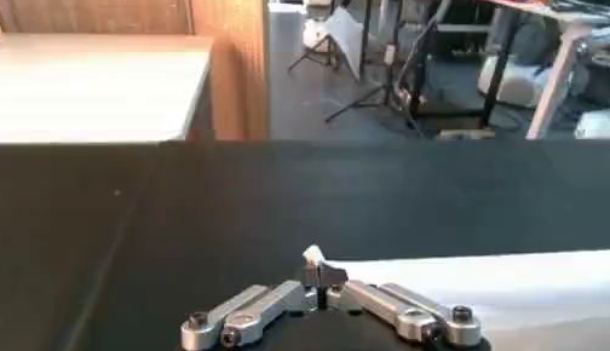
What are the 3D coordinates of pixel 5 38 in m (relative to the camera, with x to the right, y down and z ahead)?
(-0.728, -0.333, 0.953)

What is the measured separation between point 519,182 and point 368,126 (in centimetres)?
204.8

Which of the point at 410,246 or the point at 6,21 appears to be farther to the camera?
the point at 6,21

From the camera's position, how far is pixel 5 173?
447 millimetres

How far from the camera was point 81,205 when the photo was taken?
15.95 inches

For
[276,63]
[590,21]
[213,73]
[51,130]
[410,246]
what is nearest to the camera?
[410,246]

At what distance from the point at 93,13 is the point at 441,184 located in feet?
3.626

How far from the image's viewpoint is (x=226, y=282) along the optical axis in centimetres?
32.9

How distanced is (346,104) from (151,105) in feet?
7.359

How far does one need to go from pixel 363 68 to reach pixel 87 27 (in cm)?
248.5

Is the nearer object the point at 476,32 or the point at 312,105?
the point at 312,105

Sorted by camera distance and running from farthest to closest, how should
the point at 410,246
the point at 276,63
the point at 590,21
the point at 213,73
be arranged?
the point at 276,63 → the point at 590,21 → the point at 213,73 → the point at 410,246

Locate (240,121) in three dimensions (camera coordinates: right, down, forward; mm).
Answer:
(-174, -144, 1074)

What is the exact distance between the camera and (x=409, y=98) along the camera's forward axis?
2.431 meters

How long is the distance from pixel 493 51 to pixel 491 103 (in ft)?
5.165

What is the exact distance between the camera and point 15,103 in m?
0.626

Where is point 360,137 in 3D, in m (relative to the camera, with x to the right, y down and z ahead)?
(0.324, -0.224, 2.367)

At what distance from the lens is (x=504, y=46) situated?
7.595ft

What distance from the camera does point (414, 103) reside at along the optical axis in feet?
7.835

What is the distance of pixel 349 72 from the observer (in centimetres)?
340.4

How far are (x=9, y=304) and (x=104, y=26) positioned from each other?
1.053 metres

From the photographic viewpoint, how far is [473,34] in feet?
12.770

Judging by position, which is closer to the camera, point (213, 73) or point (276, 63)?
point (213, 73)
